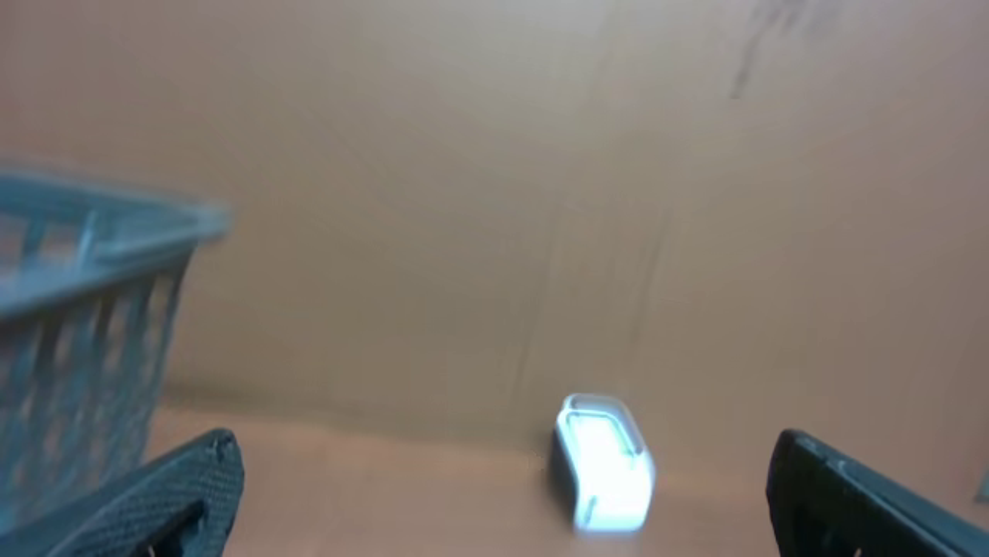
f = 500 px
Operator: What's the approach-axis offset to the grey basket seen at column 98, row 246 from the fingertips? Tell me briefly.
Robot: It's 0.114 metres.
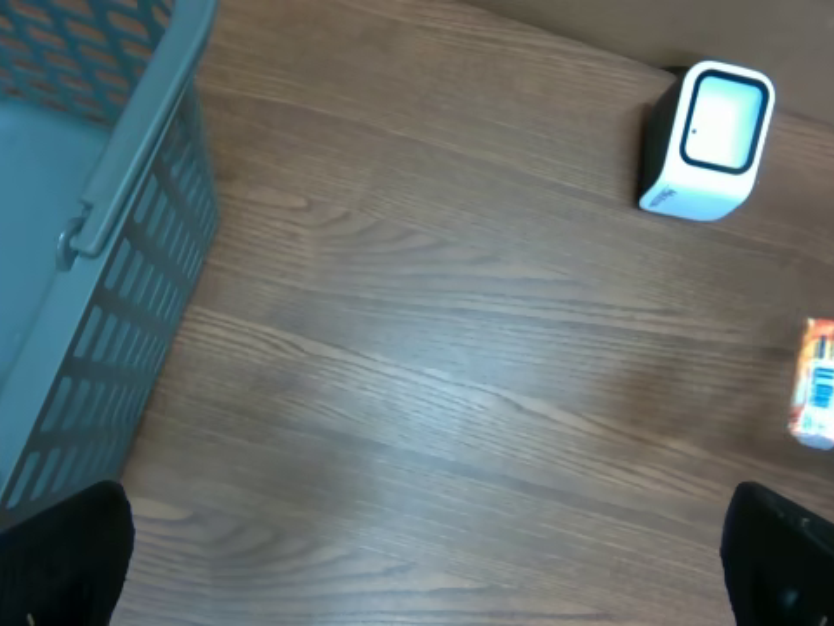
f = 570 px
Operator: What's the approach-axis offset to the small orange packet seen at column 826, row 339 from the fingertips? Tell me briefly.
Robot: It's 0.230 metres.
